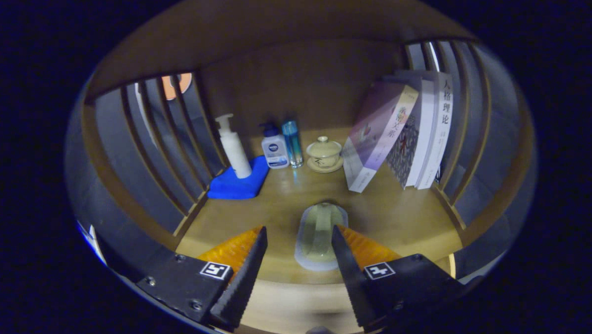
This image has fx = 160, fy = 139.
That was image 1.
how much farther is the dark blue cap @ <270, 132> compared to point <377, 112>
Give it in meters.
0.110 meters

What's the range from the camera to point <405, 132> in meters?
0.246 meters

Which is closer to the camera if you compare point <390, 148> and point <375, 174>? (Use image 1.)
Point <390, 148>

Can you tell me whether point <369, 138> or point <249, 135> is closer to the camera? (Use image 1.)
Point <369, 138>

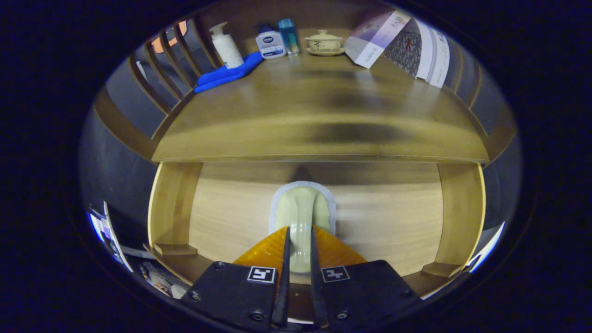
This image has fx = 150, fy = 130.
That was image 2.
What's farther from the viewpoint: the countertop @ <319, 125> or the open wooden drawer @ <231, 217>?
The open wooden drawer

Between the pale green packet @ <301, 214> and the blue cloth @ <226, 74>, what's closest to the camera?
The pale green packet

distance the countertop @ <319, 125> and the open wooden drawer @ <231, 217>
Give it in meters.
0.217 meters

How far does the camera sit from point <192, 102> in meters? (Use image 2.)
0.218 meters

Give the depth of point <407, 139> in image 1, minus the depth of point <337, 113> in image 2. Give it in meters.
0.108 meters

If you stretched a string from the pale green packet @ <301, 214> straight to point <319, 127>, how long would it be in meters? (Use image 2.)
0.094 meters

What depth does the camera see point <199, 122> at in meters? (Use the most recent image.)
0.174 meters

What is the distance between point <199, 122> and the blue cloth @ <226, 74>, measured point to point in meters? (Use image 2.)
0.144 meters

